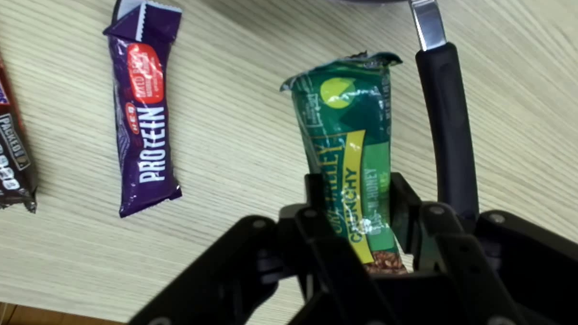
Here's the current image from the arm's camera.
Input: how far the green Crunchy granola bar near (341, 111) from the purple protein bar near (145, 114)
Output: 14.6 cm
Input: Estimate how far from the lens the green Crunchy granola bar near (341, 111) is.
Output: 13.9 cm
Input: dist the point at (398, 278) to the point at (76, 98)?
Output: 24.6 cm
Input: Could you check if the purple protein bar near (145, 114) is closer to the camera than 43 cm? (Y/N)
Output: Y
